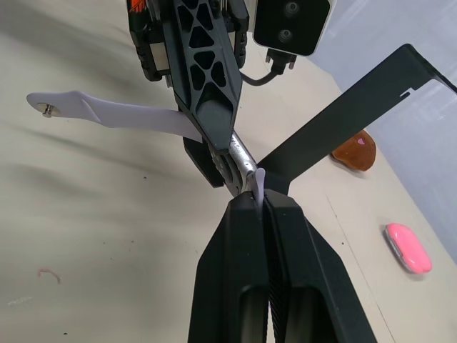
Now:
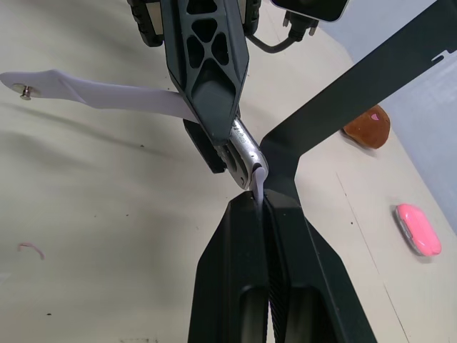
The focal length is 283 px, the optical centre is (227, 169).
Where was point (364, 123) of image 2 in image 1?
[351, 148]
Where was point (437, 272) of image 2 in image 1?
[429, 290]
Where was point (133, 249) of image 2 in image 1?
[138, 271]
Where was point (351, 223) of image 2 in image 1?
[342, 243]
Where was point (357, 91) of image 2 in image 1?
[338, 121]
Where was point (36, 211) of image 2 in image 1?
[52, 238]
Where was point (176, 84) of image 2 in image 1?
moved
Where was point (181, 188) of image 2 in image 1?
[181, 214]
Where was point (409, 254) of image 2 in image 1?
[400, 272]
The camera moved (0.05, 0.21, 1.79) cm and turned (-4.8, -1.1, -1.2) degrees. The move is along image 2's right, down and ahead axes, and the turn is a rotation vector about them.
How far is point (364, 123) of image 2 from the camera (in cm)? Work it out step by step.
Same point in image 1: (351, 148)
Lens distortion: small
Without the rotation = (351, 148) rotated by (4.8, 1.1, 1.2) degrees = (359, 126)
Parallax in x = 359 - 364 = -5 px, too small to triangulate
Estimated depth ≈ 43.9 cm
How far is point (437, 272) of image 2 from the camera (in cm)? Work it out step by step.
Same point in image 1: (429, 290)
Lens distortion: small
Without the rotation = (429, 290) rotated by (4.8, 1.1, 1.2) degrees = (428, 268)
Parallax in x = 428 - 437 = -9 px, too small to triangulate
Estimated depth ≈ 37.6 cm
